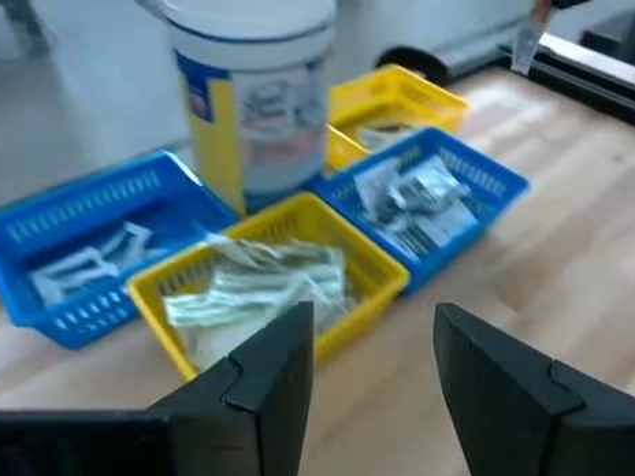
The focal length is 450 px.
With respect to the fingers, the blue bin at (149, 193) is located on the left.
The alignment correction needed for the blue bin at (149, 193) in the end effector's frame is 17.3 centimetres to the left and 3.1 centimetres down.
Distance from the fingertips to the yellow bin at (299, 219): 25.3 centimetres.
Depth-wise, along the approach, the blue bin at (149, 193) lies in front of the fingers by 28.5 centimetres.
